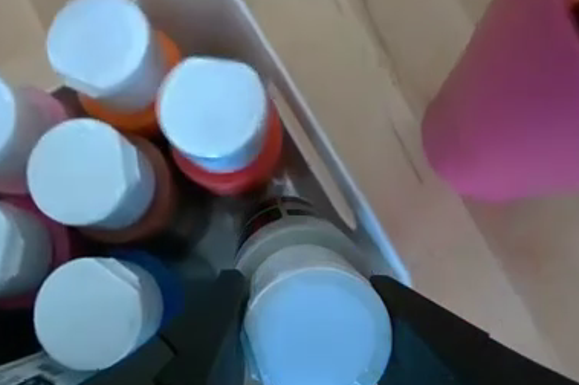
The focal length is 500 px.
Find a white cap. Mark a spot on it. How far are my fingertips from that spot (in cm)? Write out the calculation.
Where the fingertips would meet: pixel (308, 294), depth ~ 11.0 cm
White cap: pixel (100, 300), depth ~ 11.8 cm
Forward = object depth - fingertip depth = 11.8 - 11.0 = 0.8 cm
Right of the fingertips ~ -4.9 cm
Down from the fingertips ~ 0.3 cm
Straight-line distance = sqrt(forward**2 + right**2 + down**2) = sqrt(0.8**2 + (-4.9)**2 + 0.3**2) = 5.0 cm
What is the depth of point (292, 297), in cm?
8.5
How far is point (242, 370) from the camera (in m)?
0.09
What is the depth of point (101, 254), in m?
0.15
